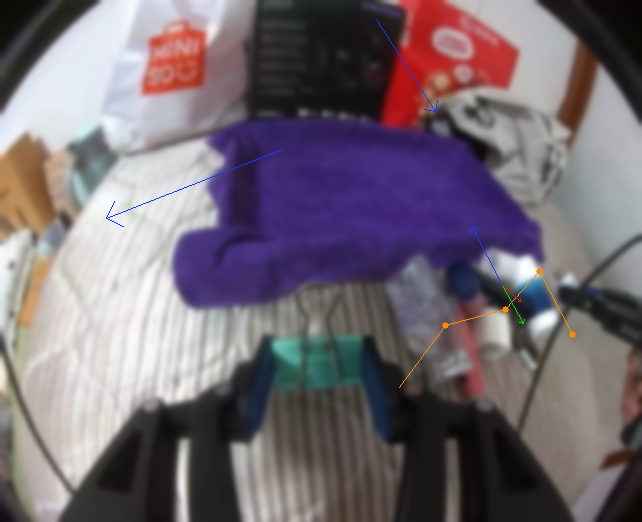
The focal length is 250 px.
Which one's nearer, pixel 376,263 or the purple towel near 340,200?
Pixel 376,263.

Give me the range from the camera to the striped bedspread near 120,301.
0.149 metres.

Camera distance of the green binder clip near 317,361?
0.107 metres.

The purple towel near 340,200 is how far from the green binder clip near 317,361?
0.162 metres.

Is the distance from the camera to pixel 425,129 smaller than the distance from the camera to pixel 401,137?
No.

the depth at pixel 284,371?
0.109 metres.

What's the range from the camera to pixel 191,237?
0.132 metres.

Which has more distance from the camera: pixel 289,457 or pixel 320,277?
Pixel 320,277.

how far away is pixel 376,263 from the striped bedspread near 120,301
0.199 metres.

